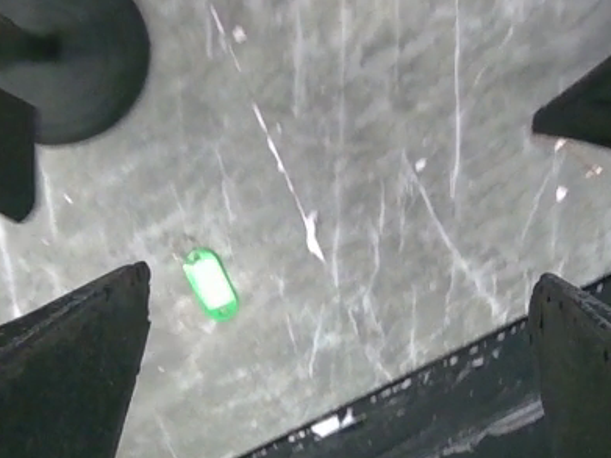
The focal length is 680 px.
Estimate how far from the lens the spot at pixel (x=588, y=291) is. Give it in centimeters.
48.4cm
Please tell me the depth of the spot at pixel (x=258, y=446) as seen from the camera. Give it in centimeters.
47.4cm
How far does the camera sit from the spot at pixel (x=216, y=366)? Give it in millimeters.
456mm
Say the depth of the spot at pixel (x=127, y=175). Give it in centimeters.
42.1cm
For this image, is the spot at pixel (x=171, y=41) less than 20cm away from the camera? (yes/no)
no
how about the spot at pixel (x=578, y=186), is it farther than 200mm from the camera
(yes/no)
yes
